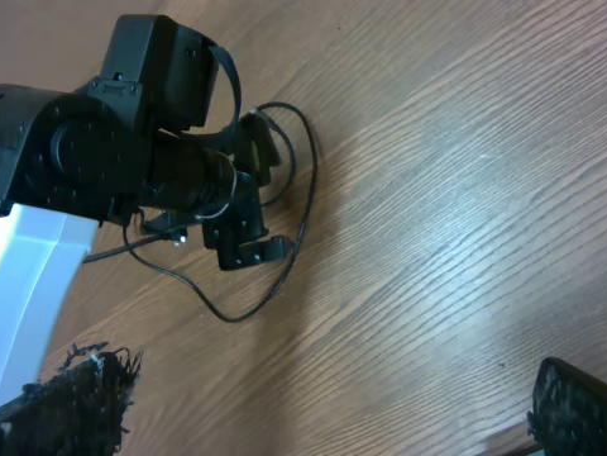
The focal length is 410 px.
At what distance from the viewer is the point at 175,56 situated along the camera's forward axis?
0.280 meters

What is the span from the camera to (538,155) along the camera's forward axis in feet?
1.259

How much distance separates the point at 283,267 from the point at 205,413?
0.224 m

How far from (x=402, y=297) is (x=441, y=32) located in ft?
0.962

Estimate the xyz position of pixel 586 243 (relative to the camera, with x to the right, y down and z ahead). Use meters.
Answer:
(0.262, 0.015, 0.358)

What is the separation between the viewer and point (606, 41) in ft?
1.189

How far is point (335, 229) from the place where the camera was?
1.575 feet

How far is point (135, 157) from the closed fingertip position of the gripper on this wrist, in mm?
209

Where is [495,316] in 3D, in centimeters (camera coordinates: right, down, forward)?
(19.0, 8.7, 39.1)

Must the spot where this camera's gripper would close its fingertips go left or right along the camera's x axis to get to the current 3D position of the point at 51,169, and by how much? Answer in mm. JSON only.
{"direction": "left", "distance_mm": 139}

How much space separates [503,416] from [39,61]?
79.3cm

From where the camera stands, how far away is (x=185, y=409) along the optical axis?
1.851 feet

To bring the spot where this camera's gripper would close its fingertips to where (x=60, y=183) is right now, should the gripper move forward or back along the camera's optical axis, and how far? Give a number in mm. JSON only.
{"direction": "forward", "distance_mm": 135}

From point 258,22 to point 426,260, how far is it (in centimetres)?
38.8

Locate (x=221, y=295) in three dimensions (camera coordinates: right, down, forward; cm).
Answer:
(-10.6, 8.9, 55.0)

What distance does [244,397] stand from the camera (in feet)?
1.711

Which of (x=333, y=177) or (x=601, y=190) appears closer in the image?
(x=601, y=190)

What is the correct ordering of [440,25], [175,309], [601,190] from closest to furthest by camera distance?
1. [601,190]
2. [440,25]
3. [175,309]

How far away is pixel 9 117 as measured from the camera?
0.730ft

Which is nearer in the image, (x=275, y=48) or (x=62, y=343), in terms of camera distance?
(x=275, y=48)

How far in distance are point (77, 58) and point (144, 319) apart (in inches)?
16.92

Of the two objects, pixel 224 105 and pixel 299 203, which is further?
pixel 224 105

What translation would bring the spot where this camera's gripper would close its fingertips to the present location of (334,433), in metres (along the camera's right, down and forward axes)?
(0.028, 0.198, 0.368)

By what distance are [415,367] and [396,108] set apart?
0.285 m

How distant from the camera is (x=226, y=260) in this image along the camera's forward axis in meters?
0.387

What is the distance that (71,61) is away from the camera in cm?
68.0

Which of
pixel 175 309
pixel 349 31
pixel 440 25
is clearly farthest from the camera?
pixel 175 309
